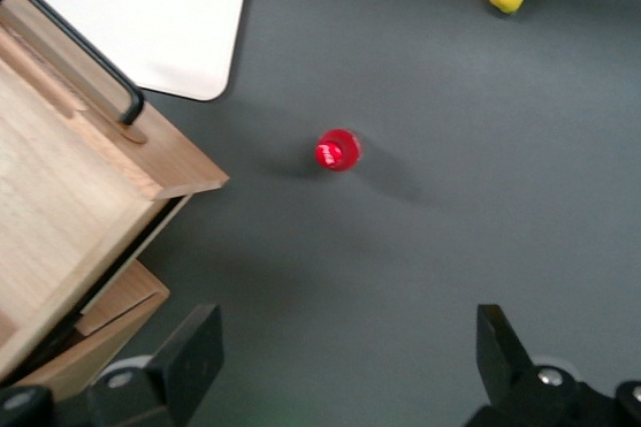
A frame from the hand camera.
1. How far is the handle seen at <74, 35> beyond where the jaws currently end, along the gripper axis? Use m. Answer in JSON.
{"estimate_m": 0.25}
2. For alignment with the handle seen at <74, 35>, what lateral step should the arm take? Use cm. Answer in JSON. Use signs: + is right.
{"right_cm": -25}
